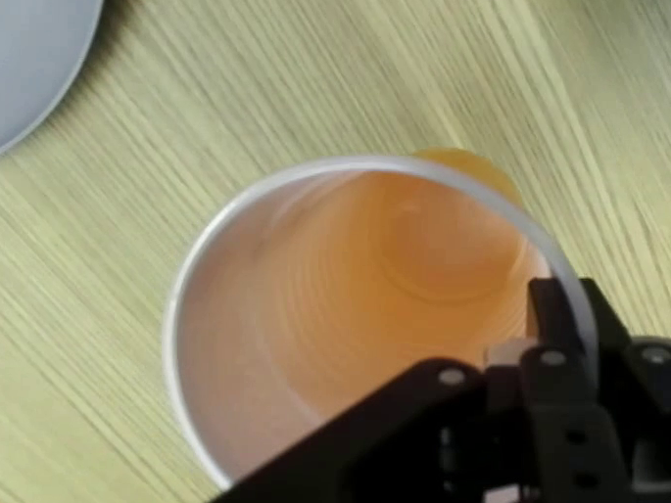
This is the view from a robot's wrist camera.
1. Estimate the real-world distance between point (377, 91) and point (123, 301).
164 mm
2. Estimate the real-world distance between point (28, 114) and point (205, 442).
221 mm
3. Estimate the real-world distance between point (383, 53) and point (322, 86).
29 mm
